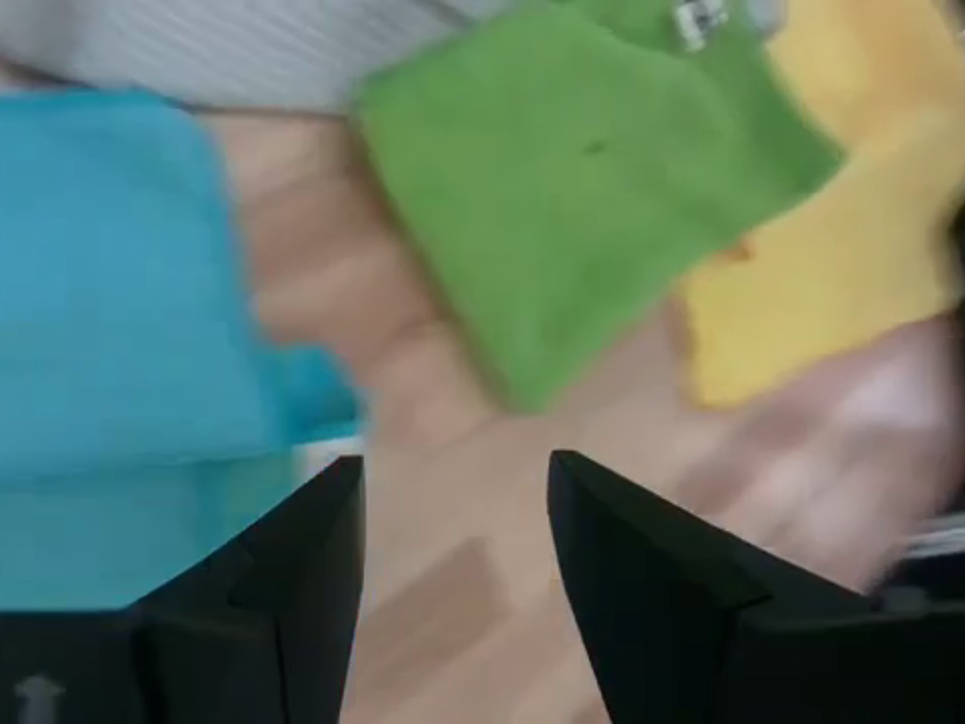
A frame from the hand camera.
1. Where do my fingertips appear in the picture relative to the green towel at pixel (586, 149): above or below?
below
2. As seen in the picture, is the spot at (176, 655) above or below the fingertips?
below
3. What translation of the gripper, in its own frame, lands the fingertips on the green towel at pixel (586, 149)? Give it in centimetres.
7.0 cm to the right, then 4.9 cm up, then 19.3 cm forward
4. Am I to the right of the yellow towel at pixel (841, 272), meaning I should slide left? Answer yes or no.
no
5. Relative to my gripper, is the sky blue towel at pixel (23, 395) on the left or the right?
left
